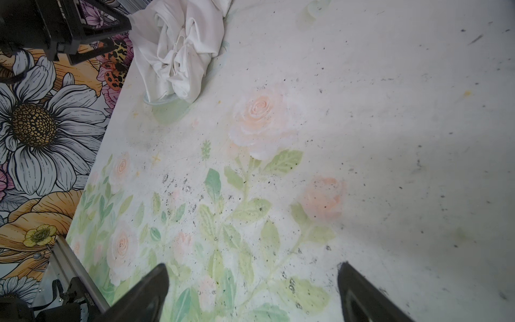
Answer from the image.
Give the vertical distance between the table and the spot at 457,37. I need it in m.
0.000 m

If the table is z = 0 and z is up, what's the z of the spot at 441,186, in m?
0.000 m

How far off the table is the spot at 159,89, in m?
0.024 m

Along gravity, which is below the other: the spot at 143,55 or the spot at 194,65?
the spot at 194,65

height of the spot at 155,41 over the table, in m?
0.064 m

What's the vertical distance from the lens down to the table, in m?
0.207 m

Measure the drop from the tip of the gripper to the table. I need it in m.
0.117 m

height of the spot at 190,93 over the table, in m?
0.020 m

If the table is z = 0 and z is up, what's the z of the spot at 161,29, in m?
0.066 m

